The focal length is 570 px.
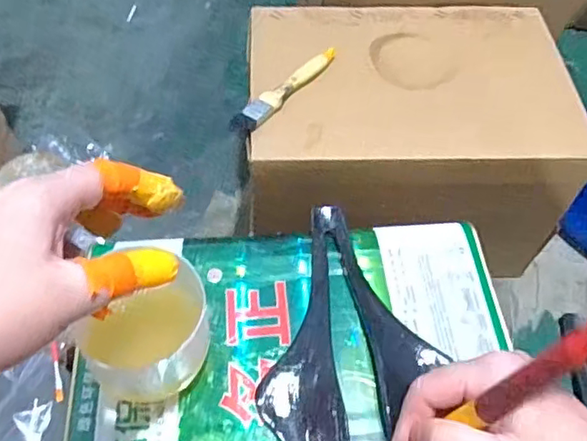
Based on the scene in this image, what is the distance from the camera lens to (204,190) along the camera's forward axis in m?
0.831

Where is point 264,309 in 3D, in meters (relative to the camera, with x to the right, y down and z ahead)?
(-0.024, 0.074, 0.475)

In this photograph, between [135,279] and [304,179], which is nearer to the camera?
[135,279]

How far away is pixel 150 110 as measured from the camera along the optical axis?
0.931 meters

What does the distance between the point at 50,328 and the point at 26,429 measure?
0.428m

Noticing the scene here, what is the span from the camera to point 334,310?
1.553 ft

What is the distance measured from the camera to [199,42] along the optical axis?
40.30 inches

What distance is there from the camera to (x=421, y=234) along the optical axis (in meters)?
0.521

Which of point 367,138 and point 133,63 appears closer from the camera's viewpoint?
point 367,138

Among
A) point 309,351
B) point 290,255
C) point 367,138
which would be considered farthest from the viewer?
point 367,138

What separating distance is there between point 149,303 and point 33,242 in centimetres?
21.2

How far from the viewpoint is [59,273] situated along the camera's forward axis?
0.770ft

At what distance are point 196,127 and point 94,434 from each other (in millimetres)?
580

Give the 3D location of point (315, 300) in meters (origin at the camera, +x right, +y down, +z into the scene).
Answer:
(0.018, 0.066, 0.468)

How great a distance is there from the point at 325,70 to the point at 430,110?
4.78 inches

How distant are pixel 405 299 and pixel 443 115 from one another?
227 mm

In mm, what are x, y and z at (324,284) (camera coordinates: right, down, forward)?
(26, 54, 478)

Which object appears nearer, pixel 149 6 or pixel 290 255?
pixel 290 255

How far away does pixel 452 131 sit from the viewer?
0.594 meters

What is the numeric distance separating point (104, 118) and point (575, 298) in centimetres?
74.2

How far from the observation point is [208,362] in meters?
0.449

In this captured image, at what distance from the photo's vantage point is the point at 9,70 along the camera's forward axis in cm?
95.4

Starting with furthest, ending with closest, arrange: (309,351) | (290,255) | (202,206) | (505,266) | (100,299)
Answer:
(202,206)
(505,266)
(290,255)
(309,351)
(100,299)
